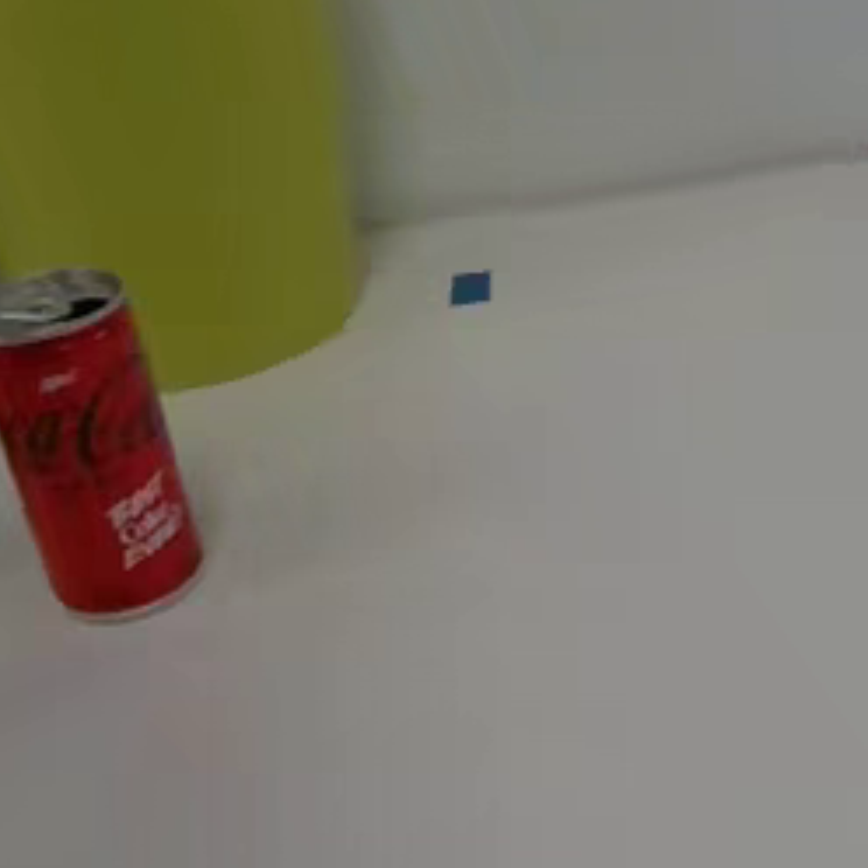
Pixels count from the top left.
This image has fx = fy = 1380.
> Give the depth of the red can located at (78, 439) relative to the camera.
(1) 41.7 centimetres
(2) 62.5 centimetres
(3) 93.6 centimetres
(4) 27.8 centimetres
1
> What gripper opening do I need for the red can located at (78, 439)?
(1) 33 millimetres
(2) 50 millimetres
2
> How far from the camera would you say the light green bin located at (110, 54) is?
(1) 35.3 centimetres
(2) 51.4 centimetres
2
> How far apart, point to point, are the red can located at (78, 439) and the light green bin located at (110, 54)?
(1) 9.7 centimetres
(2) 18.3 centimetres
2
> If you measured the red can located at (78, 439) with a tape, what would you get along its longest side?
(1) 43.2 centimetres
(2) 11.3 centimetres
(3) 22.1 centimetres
2
